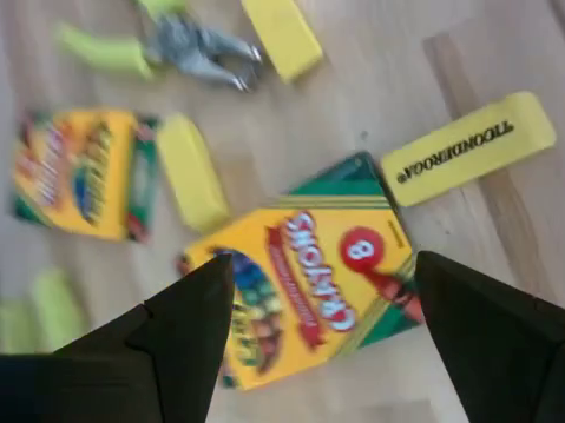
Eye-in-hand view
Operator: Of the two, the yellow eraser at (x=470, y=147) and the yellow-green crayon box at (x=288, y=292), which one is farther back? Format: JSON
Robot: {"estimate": "yellow-green crayon box"}
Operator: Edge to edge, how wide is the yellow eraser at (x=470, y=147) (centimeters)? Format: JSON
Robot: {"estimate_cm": 2.2}
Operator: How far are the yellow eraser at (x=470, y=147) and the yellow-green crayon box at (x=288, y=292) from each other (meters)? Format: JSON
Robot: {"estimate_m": 0.090}
